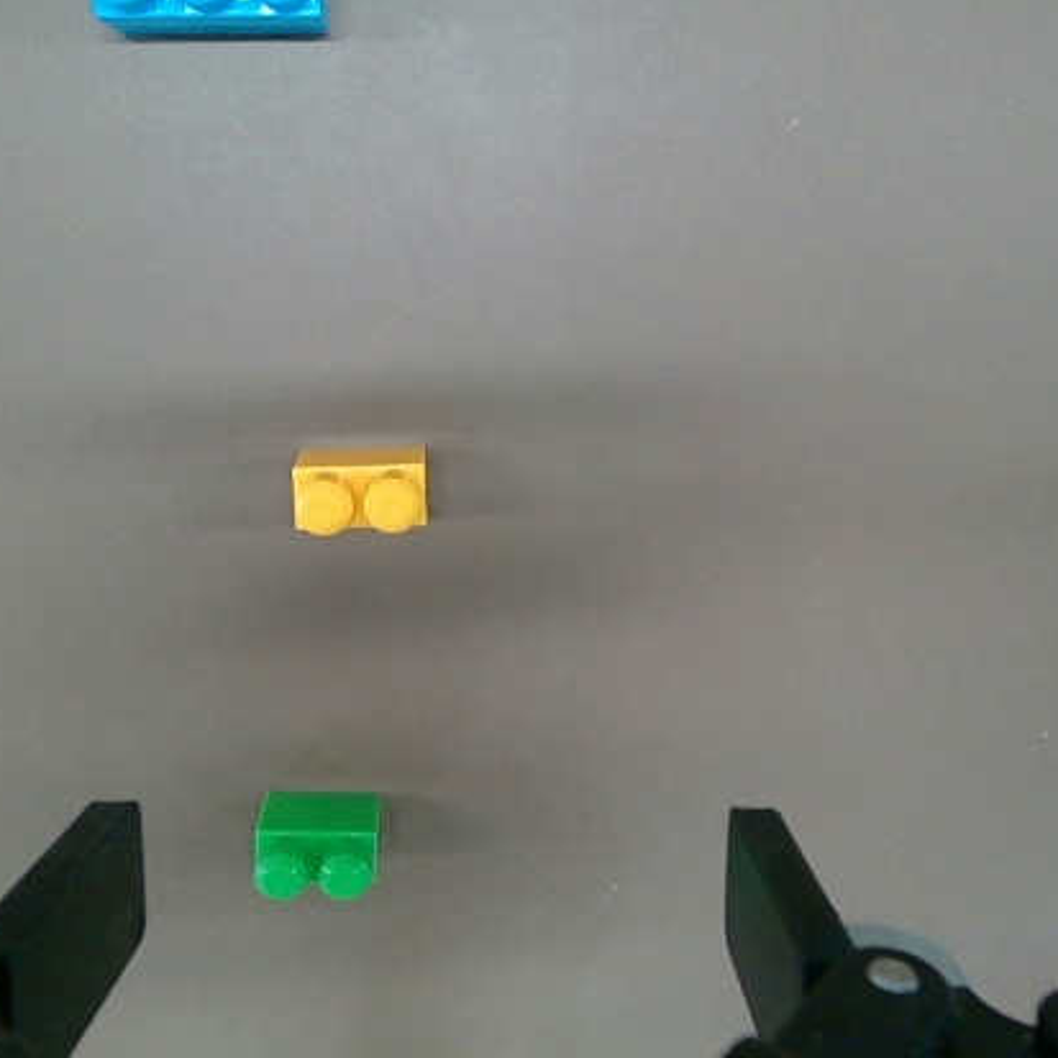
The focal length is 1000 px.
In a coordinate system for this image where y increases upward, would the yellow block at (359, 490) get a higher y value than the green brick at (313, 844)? Yes
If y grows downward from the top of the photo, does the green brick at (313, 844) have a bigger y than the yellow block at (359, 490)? Yes
